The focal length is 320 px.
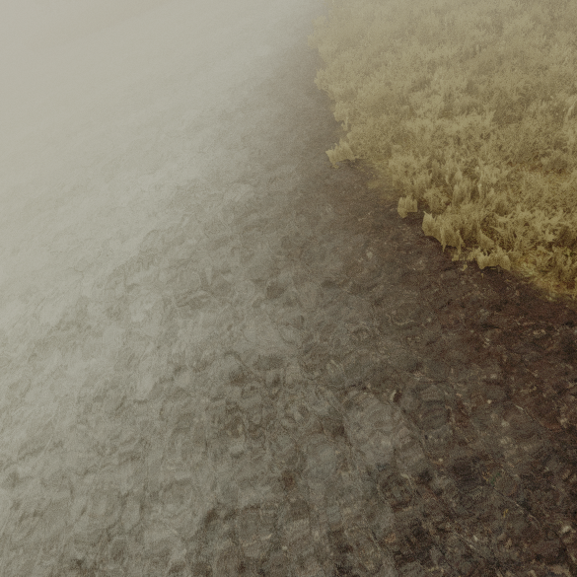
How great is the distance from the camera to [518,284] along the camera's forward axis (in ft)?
11.8

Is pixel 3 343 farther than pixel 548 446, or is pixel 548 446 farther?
pixel 3 343

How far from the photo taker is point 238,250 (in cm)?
542

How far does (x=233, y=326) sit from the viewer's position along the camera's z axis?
4513 mm

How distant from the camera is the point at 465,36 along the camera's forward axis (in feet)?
21.4

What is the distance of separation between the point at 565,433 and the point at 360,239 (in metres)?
3.10

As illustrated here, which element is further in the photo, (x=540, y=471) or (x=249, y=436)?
(x=249, y=436)

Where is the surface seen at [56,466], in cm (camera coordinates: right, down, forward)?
(-296, 226, 411)

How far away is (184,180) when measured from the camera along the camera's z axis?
7.42 metres

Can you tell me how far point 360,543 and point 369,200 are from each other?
4.38m

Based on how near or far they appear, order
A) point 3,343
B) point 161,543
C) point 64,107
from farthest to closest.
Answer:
1. point 64,107
2. point 3,343
3. point 161,543

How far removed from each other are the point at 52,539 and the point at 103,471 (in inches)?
29.6

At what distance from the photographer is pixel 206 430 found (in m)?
3.77

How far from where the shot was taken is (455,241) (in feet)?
13.2

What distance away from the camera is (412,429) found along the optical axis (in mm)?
3121

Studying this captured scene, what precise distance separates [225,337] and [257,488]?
6.19ft

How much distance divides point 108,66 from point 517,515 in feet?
80.6

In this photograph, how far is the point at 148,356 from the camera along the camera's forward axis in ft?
15.4

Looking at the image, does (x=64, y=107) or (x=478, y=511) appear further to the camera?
(x=64, y=107)

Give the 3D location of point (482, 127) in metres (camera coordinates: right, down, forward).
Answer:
(2.90, -2.40, 4.62)

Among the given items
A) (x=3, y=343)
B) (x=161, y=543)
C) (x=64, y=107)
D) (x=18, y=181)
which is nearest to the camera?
(x=161, y=543)

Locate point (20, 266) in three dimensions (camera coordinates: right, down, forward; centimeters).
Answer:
(-625, -52, 743)

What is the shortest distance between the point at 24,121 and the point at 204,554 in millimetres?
21551
